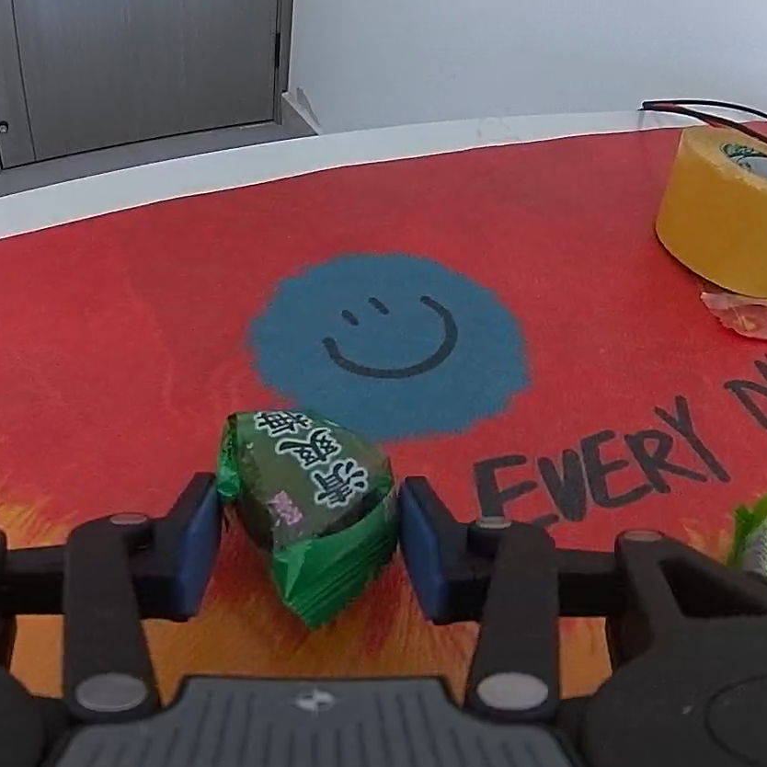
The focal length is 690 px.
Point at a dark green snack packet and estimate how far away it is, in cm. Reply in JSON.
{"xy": [307, 486], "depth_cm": 13.4}
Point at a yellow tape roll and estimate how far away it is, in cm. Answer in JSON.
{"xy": [741, 212], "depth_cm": 24.5}
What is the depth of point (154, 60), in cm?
163.2
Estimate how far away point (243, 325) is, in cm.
23.3
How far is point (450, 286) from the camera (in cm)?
25.5
